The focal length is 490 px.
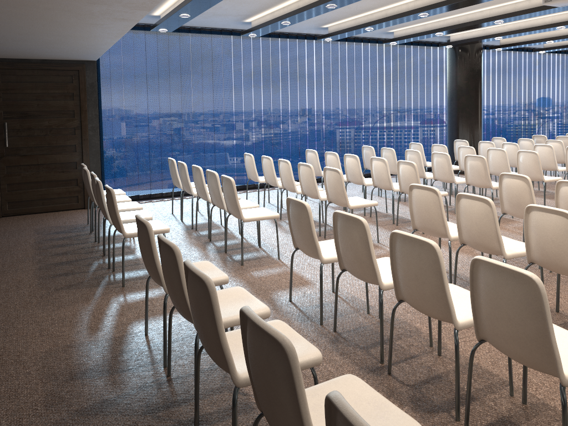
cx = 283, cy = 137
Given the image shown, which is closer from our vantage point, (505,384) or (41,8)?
(505,384)

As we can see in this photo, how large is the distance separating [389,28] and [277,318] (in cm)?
729

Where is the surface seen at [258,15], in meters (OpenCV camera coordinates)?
(-0.42, -2.03, 8.10)

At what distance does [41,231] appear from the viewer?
6.58 m

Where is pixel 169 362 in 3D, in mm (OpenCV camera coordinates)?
(-677, 1328, 2875)

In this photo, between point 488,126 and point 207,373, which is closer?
point 207,373

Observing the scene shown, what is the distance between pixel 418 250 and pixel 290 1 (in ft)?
17.4

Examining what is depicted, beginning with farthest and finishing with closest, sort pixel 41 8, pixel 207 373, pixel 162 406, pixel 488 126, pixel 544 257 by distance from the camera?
pixel 488 126
pixel 41 8
pixel 544 257
pixel 207 373
pixel 162 406

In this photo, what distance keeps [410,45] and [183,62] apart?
17.9 ft

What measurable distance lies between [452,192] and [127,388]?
7.13m

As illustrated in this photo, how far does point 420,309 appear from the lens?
8.60 ft

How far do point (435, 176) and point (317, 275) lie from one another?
3.61 meters

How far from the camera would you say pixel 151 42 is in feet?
28.5

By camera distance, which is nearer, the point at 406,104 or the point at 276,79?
the point at 276,79

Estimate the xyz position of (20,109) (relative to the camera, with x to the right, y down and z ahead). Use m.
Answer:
(-4.12, -0.44, 7.60)

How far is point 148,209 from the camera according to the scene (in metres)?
7.91

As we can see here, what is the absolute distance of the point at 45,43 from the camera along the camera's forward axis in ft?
19.8

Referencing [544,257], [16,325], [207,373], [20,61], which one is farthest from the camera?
[20,61]

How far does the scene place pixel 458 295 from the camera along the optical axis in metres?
2.84

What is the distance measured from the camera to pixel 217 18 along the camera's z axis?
8266 millimetres

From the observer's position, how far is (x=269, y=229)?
644 centimetres

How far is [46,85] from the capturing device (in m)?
7.76

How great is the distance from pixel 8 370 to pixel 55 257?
253cm
